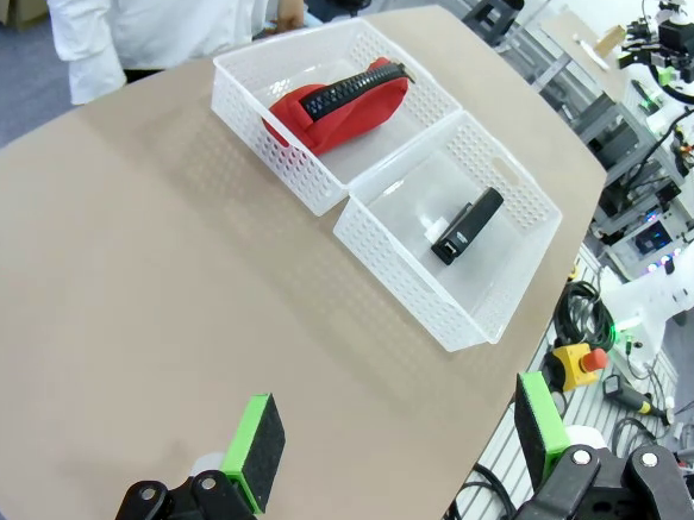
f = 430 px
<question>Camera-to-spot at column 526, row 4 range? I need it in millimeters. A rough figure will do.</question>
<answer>3228 mm</answer>
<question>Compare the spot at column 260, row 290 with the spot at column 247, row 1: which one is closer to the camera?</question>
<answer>the spot at column 260, row 290</answer>
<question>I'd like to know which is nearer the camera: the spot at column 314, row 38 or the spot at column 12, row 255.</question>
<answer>the spot at column 12, row 255</answer>
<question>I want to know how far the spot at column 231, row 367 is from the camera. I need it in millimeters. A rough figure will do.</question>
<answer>368 mm</answer>
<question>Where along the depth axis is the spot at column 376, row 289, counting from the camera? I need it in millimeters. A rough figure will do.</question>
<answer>471 mm</answer>
